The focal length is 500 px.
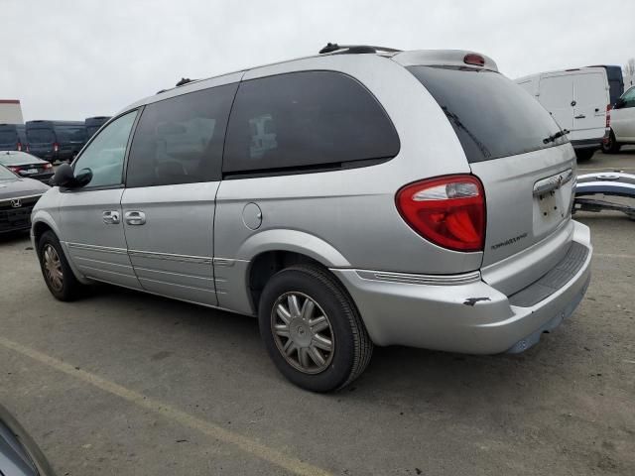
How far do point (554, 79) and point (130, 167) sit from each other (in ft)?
37.6

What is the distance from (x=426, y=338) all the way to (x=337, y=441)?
0.65 metres

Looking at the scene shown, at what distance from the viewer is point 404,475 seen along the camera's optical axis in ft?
6.93

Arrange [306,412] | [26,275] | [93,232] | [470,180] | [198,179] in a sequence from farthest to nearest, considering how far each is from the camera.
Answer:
1. [26,275]
2. [93,232]
3. [198,179]
4. [306,412]
5. [470,180]

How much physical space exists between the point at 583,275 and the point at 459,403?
0.98 m

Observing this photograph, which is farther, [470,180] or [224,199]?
[224,199]

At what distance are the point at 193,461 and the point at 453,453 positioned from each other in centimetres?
119

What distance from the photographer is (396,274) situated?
2.28m

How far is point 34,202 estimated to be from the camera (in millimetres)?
8398

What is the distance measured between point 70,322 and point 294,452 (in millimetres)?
2809

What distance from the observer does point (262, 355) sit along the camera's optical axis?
3.34m

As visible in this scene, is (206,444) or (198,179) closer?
(206,444)

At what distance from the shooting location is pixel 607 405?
248 cm

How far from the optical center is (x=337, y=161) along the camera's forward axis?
8.11 ft

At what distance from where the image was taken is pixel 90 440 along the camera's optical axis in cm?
253

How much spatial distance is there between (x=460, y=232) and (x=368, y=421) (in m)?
1.08

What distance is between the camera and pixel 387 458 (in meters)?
2.22

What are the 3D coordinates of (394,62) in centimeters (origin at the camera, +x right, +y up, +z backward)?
(38, 87, -247)

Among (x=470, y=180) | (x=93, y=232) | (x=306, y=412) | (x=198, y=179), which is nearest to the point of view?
(x=470, y=180)

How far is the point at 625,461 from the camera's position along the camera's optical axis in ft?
6.83

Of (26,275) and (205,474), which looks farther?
(26,275)

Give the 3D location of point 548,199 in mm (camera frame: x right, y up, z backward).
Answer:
(1230, 204, -2643)

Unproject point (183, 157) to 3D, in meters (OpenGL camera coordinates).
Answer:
(-0.89, 0.54, -3.30)
